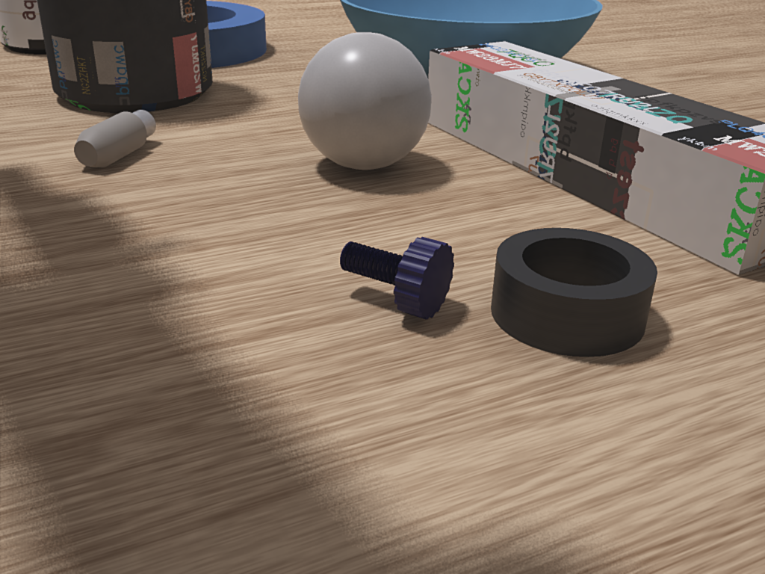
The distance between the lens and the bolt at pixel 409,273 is 23.2 centimetres.
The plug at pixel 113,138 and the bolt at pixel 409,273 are 17.9 centimetres apart.
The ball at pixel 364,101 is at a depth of 31.9 centimetres.
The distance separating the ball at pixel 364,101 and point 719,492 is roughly 20.2 centimetres.
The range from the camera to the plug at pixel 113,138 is 34.6 centimetres.
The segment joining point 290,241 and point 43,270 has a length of 8.4 centimetres.
